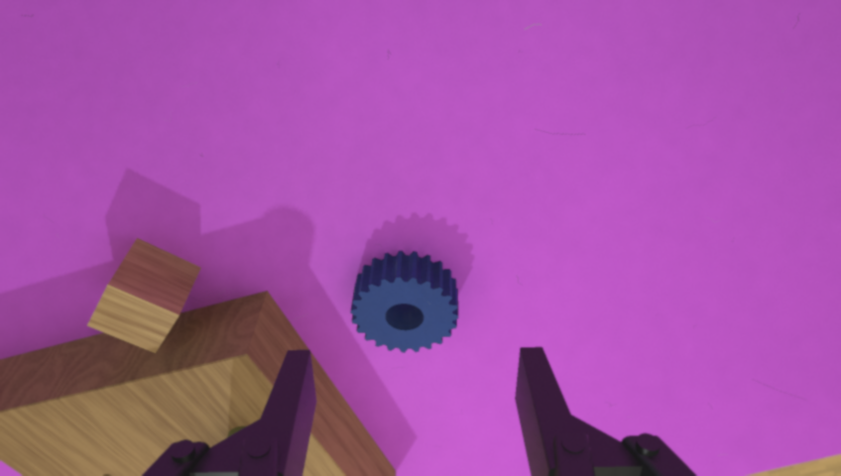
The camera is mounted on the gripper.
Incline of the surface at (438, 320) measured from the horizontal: 0 degrees
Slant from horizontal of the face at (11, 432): 0 degrees
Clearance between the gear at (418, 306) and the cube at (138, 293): 0.06 m
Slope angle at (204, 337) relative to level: 90 degrees
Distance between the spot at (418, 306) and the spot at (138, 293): 0.10 m
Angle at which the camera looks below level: 51 degrees
